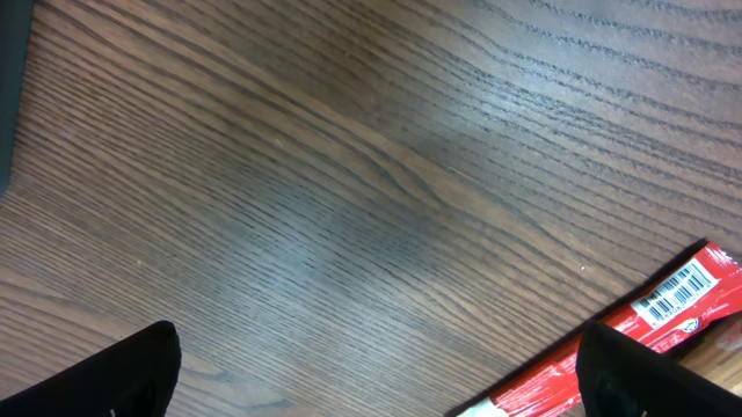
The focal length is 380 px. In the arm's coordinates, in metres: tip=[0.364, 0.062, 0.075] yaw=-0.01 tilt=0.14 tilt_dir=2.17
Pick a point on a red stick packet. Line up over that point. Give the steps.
Red stick packet: pixel (697, 297)
Spot straight below the gripper: (385, 223)
Offset right in the image ≈ 0.141 m
Offset up in the image ≈ -0.027 m
Image right, in the arm's axes = (cos(yaw), sin(yaw)) = (cos(-0.01), sin(-0.01)) = (1.000, -0.010)
Image up, in the arm's axes = (-sin(yaw), cos(yaw)) = (0.010, 1.000)
Move = offset right × image right + offset up × image up = 0.141 × (1.000, -0.010) + (-0.027) × (0.010, 1.000) = (0.141, -0.028) m
Target = tip + move = (0.364, 0.062) + (0.141, -0.028) = (0.505, 0.034) m
Distance to move = √(0.141² + (-0.028)²) = 0.144 m
Already lined up (within 0.02 m)? 0.144 ≥ 0.02, so no
